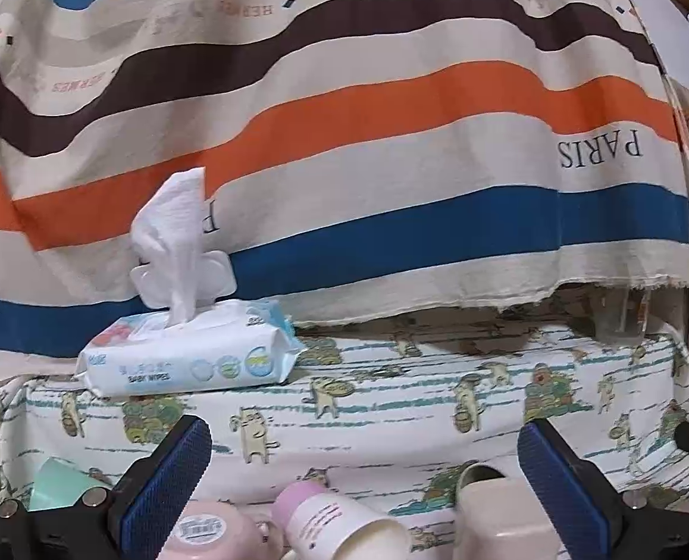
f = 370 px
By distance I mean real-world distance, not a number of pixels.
the spot at (x=478, y=113) / the spot at (x=634, y=140) distance: 20 centimeters
point-to-point distance the spot at (x=272, y=261)–the spot at (x=419, y=164): 18 centimeters
distance from the spot at (x=290, y=89) to the spot at (x=304, y=423): 33 centimeters
the spot at (x=304, y=423) distance from viewpoint: 29 centimeters
the spot at (x=266, y=65) depth: 36 centimeters
camera depth of the spot at (x=634, y=140): 30 centimeters
the spot at (x=272, y=261) depth value: 38 centimeters
